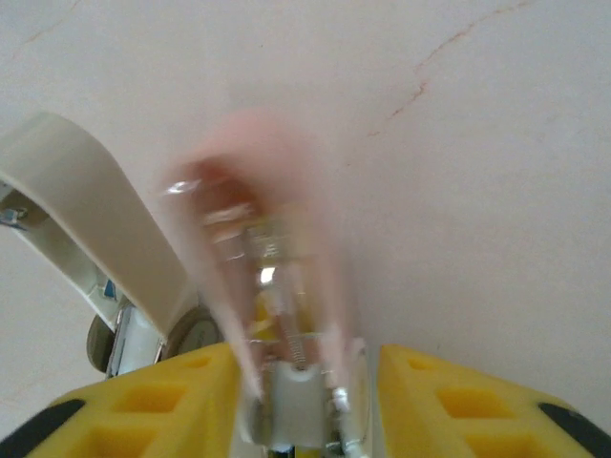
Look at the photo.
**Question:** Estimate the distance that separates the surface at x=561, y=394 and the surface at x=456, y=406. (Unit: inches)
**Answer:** 1.4 in.

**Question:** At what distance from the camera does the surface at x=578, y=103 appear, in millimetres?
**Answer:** 101 mm.

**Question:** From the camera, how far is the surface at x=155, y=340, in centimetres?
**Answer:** 9.6 cm.

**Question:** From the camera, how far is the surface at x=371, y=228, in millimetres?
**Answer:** 110 mm.

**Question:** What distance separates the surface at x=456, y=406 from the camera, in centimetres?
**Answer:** 7.2 cm.

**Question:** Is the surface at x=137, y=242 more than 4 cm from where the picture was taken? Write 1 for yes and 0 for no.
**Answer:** 1

